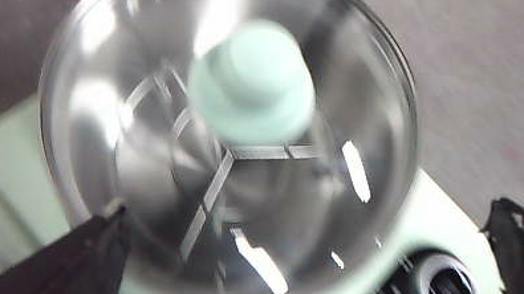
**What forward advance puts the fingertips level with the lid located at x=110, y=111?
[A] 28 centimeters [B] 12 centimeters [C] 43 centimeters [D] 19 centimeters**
B

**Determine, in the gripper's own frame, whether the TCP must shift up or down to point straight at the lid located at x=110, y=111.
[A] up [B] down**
B

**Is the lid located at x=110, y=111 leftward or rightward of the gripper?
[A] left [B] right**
A

